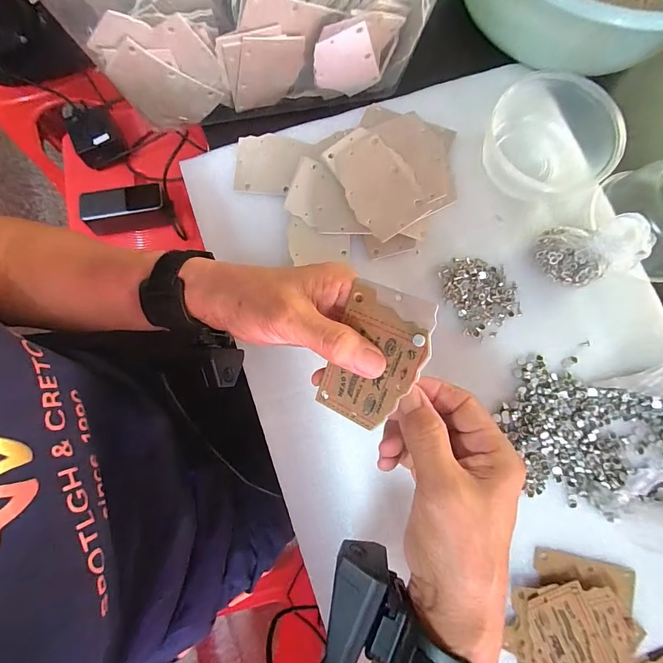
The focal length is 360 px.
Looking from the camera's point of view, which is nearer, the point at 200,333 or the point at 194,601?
the point at 200,333

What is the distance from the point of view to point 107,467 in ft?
0.778

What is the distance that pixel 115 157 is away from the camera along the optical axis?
0.640 m

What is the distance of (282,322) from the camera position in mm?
205

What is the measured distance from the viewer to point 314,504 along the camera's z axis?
290 millimetres

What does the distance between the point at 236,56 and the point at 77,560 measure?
0.364 metres

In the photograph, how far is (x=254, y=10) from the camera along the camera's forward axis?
27.0cm

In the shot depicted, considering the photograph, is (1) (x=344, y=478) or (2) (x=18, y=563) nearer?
(2) (x=18, y=563)

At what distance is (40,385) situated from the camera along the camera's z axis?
202 mm

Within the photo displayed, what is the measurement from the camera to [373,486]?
0.956 feet

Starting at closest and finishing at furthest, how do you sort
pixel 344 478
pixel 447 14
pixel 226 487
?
1. pixel 344 478
2. pixel 226 487
3. pixel 447 14

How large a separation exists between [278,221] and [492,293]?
0.204 m

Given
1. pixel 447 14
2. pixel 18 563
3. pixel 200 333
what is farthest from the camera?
pixel 447 14

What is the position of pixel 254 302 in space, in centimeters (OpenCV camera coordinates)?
(-4.6, -1.7, 21.3)

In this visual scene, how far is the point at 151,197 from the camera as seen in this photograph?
619mm

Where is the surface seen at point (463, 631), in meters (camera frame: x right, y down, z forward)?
(0.066, 0.150, 0.178)

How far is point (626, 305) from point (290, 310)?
318 mm

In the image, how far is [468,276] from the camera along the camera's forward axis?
12.91 inches

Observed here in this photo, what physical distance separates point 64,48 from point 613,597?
3.487ft

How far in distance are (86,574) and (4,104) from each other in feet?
3.273

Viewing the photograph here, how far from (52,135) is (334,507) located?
1.009 metres

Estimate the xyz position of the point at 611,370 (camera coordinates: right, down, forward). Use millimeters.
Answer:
(242, 34, 318)

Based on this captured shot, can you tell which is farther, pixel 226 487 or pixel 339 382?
pixel 226 487
